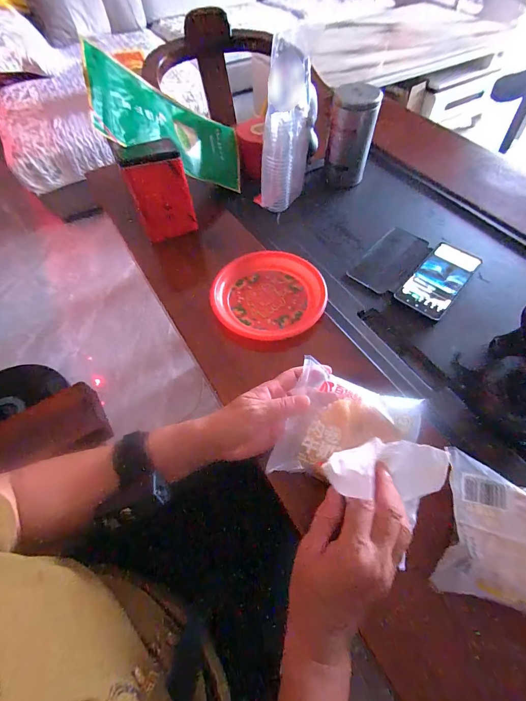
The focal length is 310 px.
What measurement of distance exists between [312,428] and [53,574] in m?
0.245

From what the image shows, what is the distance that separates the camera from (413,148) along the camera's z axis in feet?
2.518

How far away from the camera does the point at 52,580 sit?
23.8 cm

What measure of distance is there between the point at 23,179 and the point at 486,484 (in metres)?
2.026

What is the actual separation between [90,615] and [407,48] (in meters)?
2.819

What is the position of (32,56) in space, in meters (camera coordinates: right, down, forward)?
(-1.335, -1.699, 1.822)

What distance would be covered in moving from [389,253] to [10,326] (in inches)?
66.05

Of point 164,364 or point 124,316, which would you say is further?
point 124,316

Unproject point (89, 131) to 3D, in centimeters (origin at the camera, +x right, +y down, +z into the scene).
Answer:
(-81.9, -103.3, 148.2)

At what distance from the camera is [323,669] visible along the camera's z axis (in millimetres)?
231

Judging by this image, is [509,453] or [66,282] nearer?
[509,453]

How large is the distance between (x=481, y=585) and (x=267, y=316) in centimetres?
37.5

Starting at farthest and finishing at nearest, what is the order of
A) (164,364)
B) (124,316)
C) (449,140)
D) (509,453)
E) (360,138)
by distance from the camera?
(124,316) → (164,364) → (449,140) → (360,138) → (509,453)

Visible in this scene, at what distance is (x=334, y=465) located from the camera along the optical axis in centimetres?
26.9

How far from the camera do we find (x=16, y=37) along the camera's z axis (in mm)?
1861

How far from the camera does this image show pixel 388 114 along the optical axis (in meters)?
0.820

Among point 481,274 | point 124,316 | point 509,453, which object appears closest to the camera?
point 509,453

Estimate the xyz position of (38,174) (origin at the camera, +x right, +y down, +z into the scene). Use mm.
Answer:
(-1092, -857, 1521)

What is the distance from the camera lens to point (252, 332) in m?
0.437

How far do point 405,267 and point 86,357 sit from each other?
4.023ft

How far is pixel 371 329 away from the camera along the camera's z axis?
461mm

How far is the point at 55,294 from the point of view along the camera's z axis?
1566 mm

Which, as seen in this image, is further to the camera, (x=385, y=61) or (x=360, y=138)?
(x=385, y=61)
